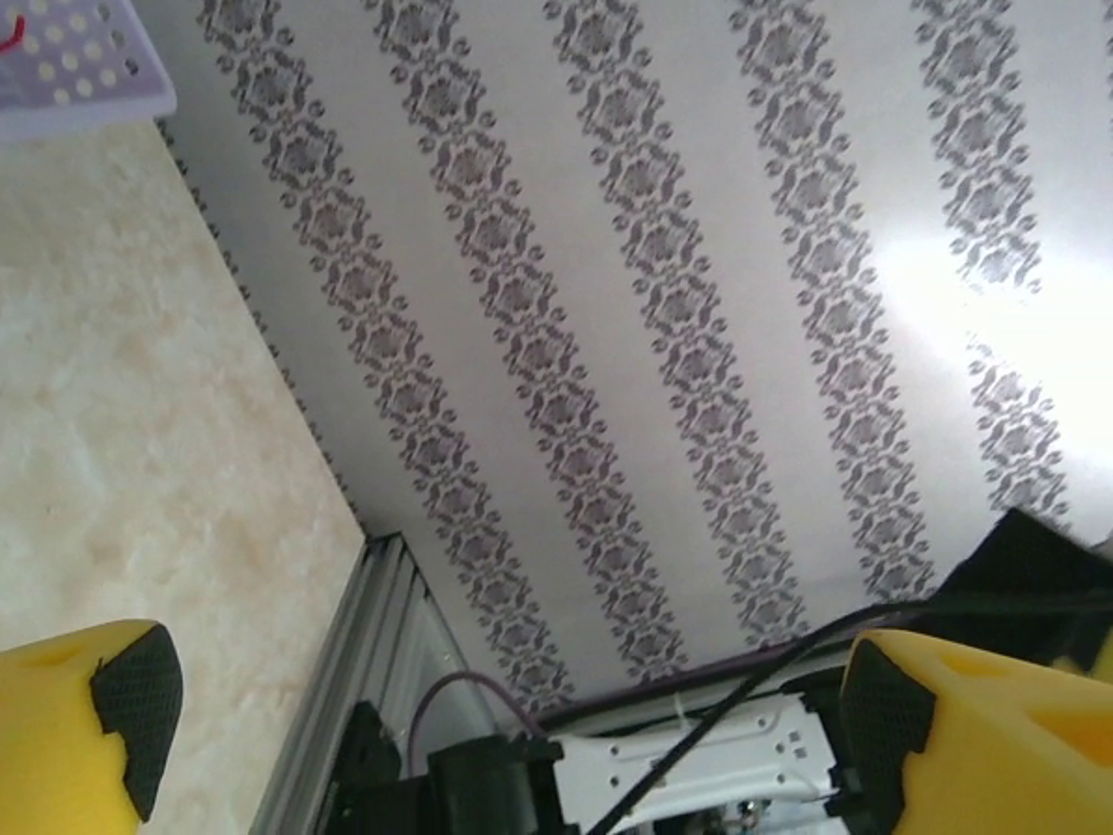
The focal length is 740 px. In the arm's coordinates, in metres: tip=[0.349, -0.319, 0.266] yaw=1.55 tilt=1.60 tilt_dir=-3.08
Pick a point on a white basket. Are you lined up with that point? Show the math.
White basket: pixel (88, 69)
Where the gripper would land if it went straight down: left of the image
Error right in the image ≈ -0.172 m (measured in the arm's xy plane; from this camera angle, the point appears right of the landing spot)
Error up in the image ≈ 0.366 m
Image right, in the arm's axes = (cos(yaw), sin(yaw)) = (cos(1.55), sin(1.55)) = (0.021, 1.000)
Image up, in the arm's axes = (-sin(yaw), cos(yaw)) = (-1.000, 0.021)
Move = error right × image right + error up × image up = -0.172 × (0.021, 1.000) + 0.366 × (-1.000, 0.021) = (-0.370, -0.164) m
Target = tip + move = (0.349, -0.319) + (-0.370, -0.164) = (-0.021, -0.483) m
Length of the move = √((-0.370)² + (-0.164)²) = 0.405 m
Lined up (within 0.02 m)? 0.405 ≥ 0.02, so no
